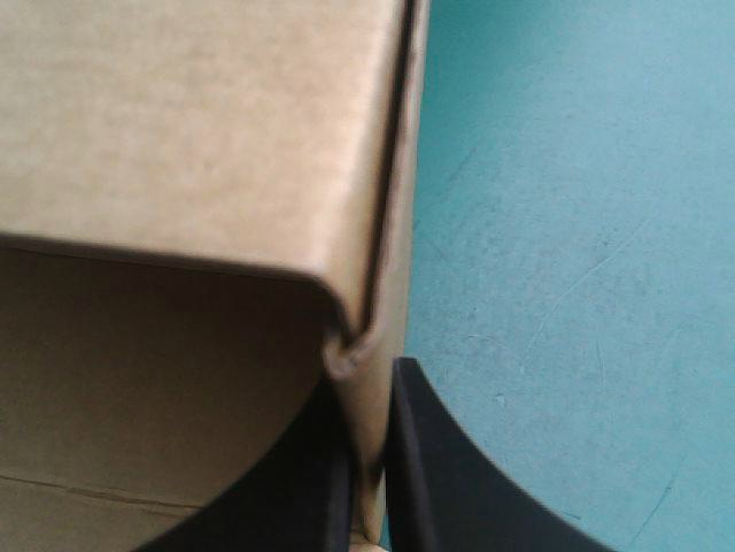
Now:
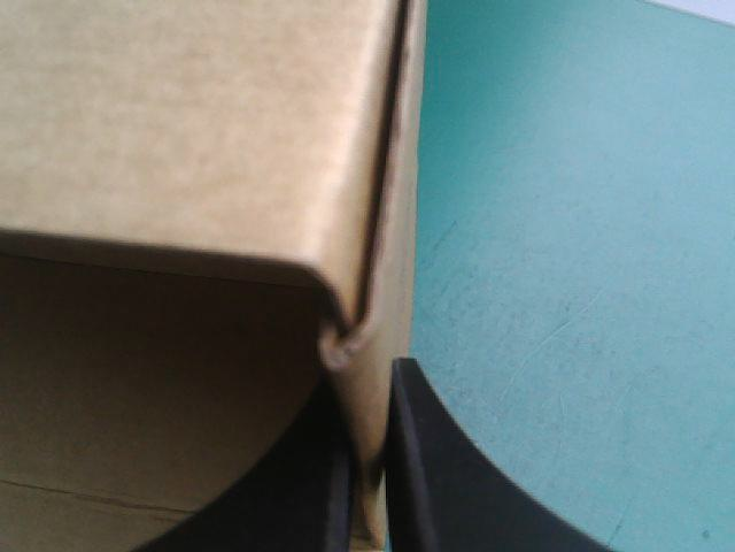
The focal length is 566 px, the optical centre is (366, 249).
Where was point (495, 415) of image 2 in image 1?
[523, 365]
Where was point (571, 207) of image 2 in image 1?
[609, 127]
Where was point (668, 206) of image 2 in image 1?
[723, 123]
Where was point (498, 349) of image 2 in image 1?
[526, 290]
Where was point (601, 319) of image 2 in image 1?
[645, 253]
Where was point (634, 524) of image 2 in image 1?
[686, 486]
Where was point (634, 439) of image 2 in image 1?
[685, 390]
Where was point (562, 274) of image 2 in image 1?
[599, 204]
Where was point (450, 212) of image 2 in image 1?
[468, 137]
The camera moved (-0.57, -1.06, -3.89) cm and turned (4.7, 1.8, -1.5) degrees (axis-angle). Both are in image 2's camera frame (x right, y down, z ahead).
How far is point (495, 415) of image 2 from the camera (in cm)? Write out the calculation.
In image 1: (523, 365)
Lens distortion: small
Without the rotation = (523, 365) rotated by (-4.7, -1.8, 1.5) degrees = (503, 417)
Shift in x = 503 − 495 = 8 px, too small to triangulate
Depth ≈ 27.9 cm
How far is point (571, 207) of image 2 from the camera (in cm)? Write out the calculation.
In image 1: (609, 127)
Lens distortion: small
Without the rotation = (609, 127) rotated by (-4.7, -1.8, 1.5) degrees = (588, 182)
Shift in y = 182 − 207 = -25 px
Pixels from centre = 182 − 249 = -67 px
Depth = (focal length × move down − pixels from centre × move ahead) / shift = (566 × (-1.06) − (-67) × (-3.89)) / (-25) = (-599.96 − 260.63) / (-25) = -860.59 / (-25) = 34.4 cm
